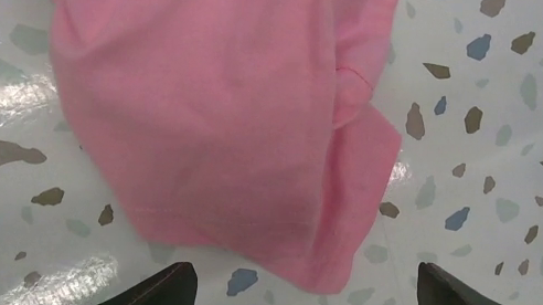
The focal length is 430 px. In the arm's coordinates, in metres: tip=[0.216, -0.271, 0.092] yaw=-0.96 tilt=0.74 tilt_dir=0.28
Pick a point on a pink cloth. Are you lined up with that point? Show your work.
Pink cloth: at (219, 59)
Spot straight below the gripper: (276, 238)
Offset right in the picture ≈ -0.026 m
Offset up in the picture ≈ 0.073 m
Picture right, in the arm's axes = (cos(yaw), sin(yaw)) = (cos(-0.96), sin(-0.96)) = (0.574, -0.819)
Picture up, in the arm's axes = (-sin(yaw), cos(yaw)) = (0.819, 0.574)
Move = offset right · picture right + offset up · picture up = -0.026 · (0.574, -0.819) + 0.073 · (0.819, 0.574) = (0.045, 0.063) m
New position = tip + move = (0.216, -0.271) + (0.045, 0.063) = (0.261, -0.208) m
Length of the move = √(0.045² + 0.063²) = 0.077 m
Lined up (within 0.02 m)? 0.077 ≥ 0.02, so no
